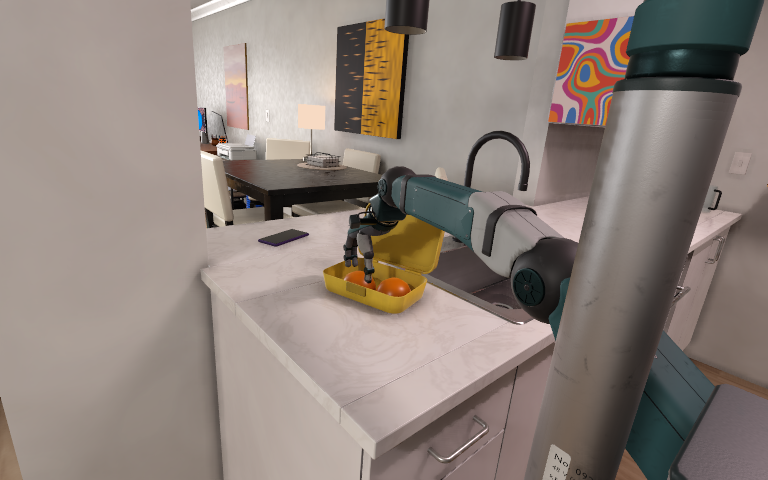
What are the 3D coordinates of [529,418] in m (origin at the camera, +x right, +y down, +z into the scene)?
(0.336, 0.412, 0.916)

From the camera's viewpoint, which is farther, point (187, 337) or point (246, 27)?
point (246, 27)

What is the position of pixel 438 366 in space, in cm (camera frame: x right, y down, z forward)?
(8.9, 20.6, 64.6)

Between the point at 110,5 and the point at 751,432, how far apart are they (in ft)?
3.25

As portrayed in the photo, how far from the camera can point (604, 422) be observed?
23.0 centimetres

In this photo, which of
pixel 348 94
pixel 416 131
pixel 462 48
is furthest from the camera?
pixel 348 94

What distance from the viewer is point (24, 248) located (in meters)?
0.73

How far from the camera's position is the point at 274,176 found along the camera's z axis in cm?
230.8

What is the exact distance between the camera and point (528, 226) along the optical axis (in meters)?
0.47

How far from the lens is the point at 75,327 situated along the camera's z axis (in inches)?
32.17

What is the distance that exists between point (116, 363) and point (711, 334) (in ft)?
9.64

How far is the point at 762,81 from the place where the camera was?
2.03 meters

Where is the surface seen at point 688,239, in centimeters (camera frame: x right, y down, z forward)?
(15.3, 0.0, 20.0)

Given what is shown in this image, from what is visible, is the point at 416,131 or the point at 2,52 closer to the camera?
the point at 2,52

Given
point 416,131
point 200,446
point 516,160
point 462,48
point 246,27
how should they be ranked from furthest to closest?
1. point 246,27
2. point 416,131
3. point 462,48
4. point 516,160
5. point 200,446

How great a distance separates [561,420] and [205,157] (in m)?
2.26

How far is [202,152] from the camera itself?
2.22 metres

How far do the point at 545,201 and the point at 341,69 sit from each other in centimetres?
185.0

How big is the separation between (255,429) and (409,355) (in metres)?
0.45

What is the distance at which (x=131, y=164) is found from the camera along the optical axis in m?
0.80

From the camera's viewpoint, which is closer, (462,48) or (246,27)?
(462,48)

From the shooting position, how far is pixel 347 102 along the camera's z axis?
2995mm

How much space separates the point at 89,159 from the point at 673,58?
904 millimetres
